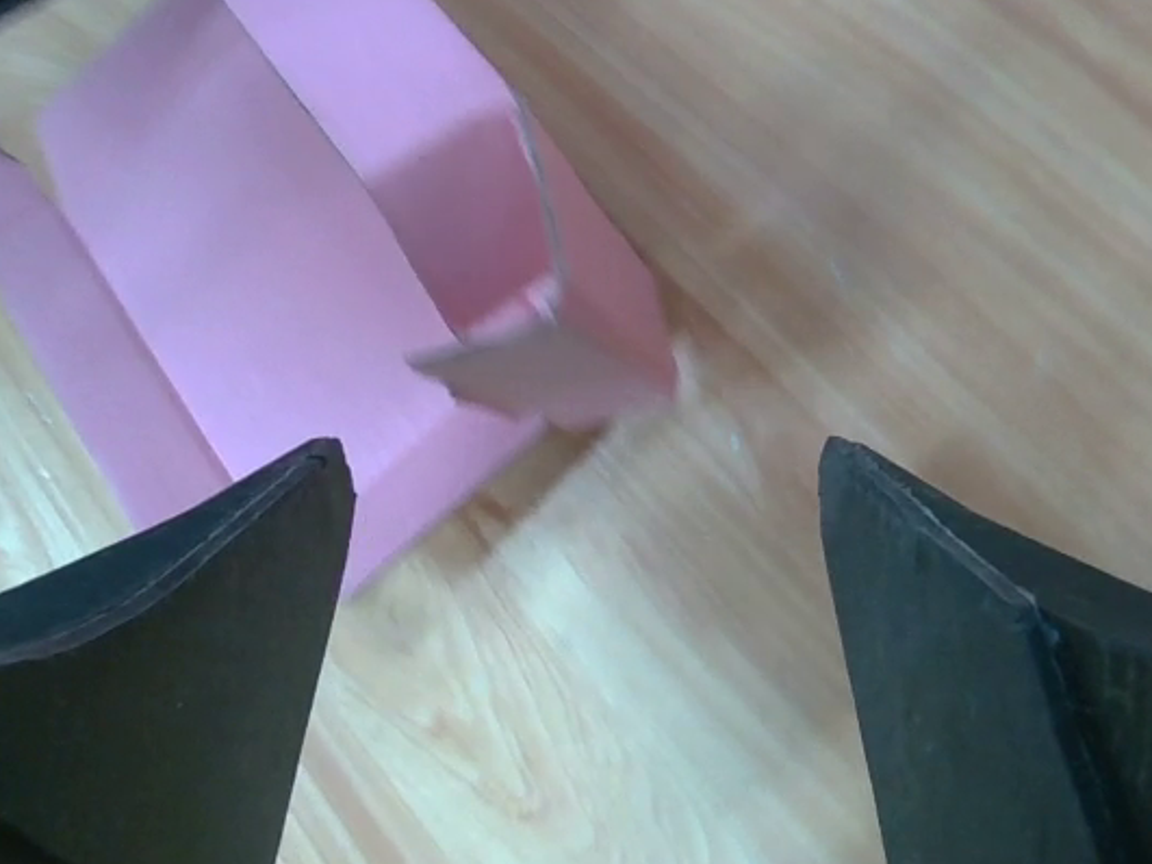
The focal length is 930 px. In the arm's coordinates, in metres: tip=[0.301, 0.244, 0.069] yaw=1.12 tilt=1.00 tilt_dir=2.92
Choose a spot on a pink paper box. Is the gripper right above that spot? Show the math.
Pink paper box: pixel (320, 259)
Where the gripper would land: (645, 460)
Gap right in the image ≈ -0.081 m
Gap up in the image ≈ 0.050 m
Image right, in the arm's axes = (cos(yaw), sin(yaw)) = (cos(1.12), sin(1.12)) = (0.436, 0.900)
Image up, in the arm's axes = (-sin(yaw), cos(yaw)) = (-0.900, 0.436)
Move = gap right * image right + gap up * image up = -0.081 * (0.436, 0.900) + 0.050 * (-0.900, 0.436) = (-0.080, -0.051) m
Target = tip + move = (0.301, 0.244) + (-0.080, -0.051) = (0.221, 0.193) m
Distance to move = sqrt((-0.080)^2 + (-0.051)^2) = 0.095 m
Lined up (within 0.02 m)? 0.095 >= 0.02, so no
